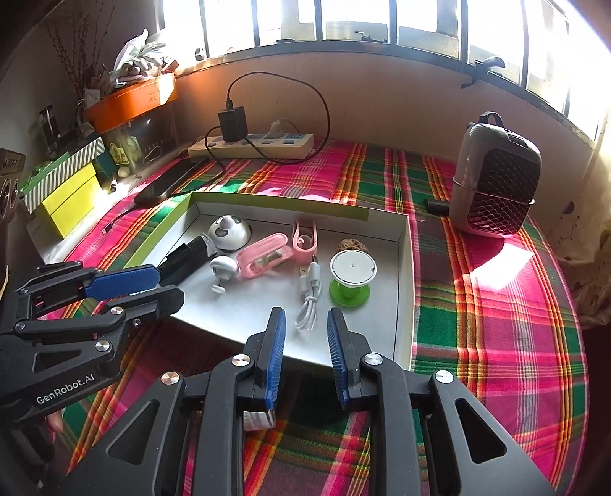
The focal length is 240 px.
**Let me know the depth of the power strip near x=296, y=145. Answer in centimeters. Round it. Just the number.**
36

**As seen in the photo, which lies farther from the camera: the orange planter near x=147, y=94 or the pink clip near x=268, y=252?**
orange planter

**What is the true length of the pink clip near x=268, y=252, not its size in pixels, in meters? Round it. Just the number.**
0.04

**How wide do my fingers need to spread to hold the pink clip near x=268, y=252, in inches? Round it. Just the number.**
1

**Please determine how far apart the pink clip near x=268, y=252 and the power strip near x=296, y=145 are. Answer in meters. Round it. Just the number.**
0.25

